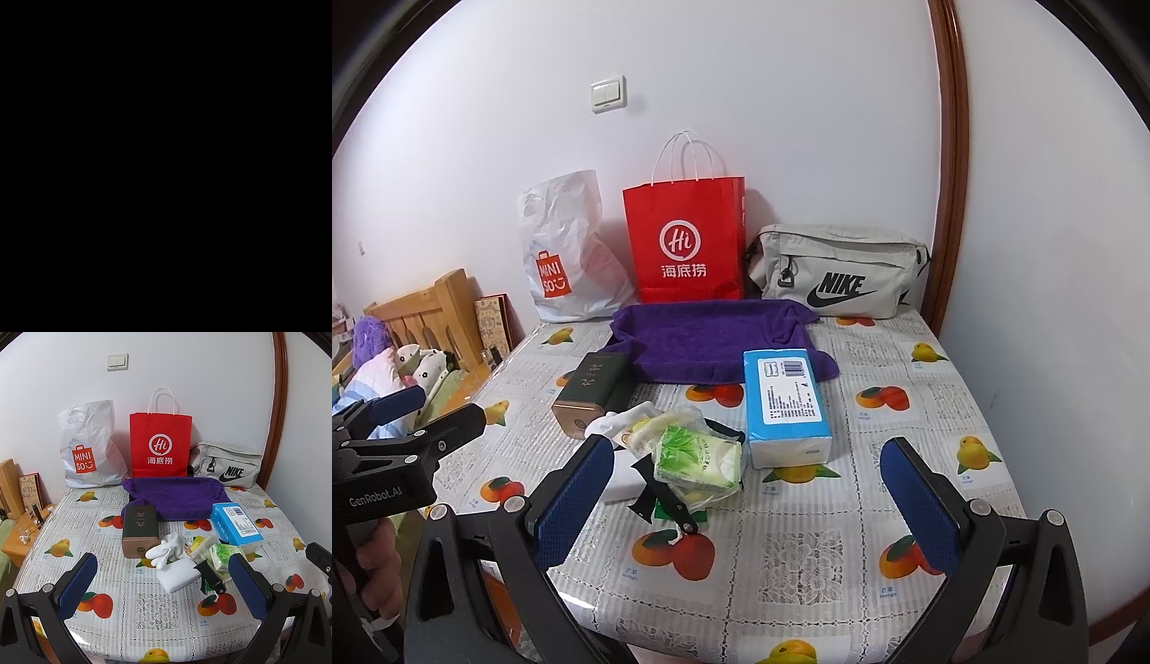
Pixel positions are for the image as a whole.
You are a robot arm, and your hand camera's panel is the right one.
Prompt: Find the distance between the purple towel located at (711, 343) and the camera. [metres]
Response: About 0.557 meters.

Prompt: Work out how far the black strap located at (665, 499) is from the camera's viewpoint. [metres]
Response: Its depth is about 0.281 meters.

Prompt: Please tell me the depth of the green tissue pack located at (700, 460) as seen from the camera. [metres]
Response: 0.272 meters from the camera.

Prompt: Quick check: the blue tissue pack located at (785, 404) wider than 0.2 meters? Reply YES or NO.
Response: NO

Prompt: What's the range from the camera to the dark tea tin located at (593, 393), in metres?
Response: It's 0.360 meters away.

